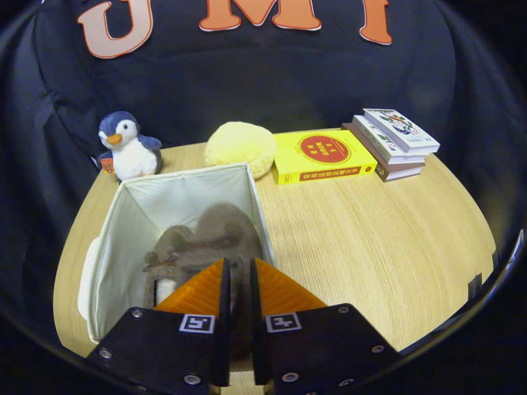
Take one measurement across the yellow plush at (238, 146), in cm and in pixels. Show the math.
True size ≈ 14.4 cm
Edges: (208, 139), (274, 156)
Size in the image = √((274 − 208)² + (156 − 139)²) = 68 px
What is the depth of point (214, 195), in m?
0.300
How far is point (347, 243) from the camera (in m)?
0.315
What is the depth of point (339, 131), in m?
0.536
